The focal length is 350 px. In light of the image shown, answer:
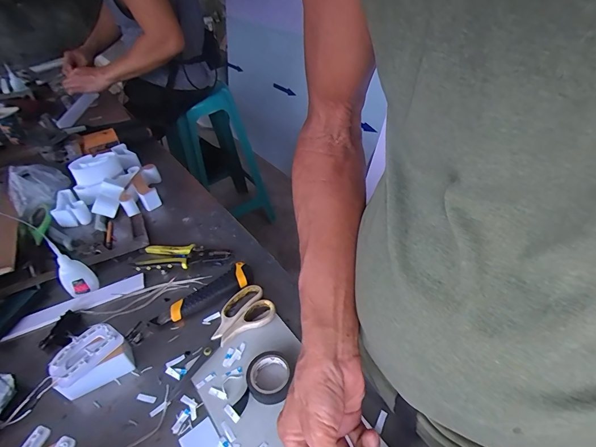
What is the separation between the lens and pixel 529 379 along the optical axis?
211 millimetres

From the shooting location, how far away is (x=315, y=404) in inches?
11.39

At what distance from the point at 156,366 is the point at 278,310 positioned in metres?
0.180

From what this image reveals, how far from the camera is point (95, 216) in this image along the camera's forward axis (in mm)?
706

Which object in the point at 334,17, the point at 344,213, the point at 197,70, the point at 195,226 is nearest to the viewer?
the point at 334,17

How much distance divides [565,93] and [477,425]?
0.218 meters

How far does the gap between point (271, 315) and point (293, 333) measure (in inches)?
1.64

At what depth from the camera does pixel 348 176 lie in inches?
15.15

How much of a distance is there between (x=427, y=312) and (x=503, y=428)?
0.087 m

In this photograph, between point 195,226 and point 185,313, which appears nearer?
point 185,313

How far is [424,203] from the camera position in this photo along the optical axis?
0.870ft

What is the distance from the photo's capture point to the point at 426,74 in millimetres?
204

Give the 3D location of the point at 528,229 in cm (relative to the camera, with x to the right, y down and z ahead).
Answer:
(13.7, 0.4, 20.6)

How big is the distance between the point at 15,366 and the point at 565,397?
62.2 cm

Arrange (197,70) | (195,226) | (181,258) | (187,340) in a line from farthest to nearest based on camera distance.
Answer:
(197,70)
(195,226)
(181,258)
(187,340)

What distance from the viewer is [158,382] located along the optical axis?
455 millimetres

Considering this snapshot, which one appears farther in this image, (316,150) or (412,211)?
(316,150)

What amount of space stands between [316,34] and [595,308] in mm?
270

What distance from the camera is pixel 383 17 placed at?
22.2cm

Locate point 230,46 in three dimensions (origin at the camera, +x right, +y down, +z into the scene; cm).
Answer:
(-47.1, -123.3, 241.5)

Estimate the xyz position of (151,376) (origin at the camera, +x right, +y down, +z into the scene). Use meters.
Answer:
(-0.194, 0.203, 0.460)

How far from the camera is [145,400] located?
17.11 inches

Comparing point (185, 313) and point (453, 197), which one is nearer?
point (453, 197)
